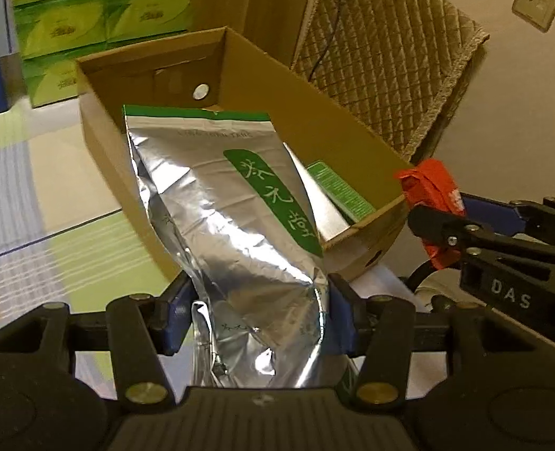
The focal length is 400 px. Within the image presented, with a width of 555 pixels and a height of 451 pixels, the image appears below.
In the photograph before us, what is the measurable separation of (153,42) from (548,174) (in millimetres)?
751

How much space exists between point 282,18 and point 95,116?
76.1cm

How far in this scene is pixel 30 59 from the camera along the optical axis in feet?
1.42

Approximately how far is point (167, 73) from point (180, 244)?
400 millimetres

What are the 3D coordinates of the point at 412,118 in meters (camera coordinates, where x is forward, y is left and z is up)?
(0.770, -0.284, 0.218)

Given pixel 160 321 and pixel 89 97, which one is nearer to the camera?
pixel 160 321

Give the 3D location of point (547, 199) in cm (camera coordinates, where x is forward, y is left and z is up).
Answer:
(20.8, -17.2, 1.2)

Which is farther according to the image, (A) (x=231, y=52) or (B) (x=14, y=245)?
(A) (x=231, y=52)

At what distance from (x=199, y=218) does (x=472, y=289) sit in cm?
12.3

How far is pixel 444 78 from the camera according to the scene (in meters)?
0.68

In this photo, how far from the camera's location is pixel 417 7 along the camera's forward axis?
67.6 cm

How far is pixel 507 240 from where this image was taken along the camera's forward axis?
164mm

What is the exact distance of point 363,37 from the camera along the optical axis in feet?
2.62

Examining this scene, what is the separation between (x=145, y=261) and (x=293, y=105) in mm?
242

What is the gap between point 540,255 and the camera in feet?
0.49

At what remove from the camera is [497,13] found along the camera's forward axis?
0.60m

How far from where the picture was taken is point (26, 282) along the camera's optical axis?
0.34 meters

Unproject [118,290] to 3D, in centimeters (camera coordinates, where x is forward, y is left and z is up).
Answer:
(35.9, 15.3, -6.5)

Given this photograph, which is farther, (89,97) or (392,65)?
(392,65)

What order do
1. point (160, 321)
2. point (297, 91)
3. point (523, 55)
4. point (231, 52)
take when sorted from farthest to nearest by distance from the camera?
1. point (523, 55)
2. point (231, 52)
3. point (297, 91)
4. point (160, 321)

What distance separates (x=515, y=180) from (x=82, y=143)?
31.70 inches

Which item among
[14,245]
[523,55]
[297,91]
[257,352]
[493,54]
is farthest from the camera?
[493,54]

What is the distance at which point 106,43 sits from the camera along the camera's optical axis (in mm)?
486
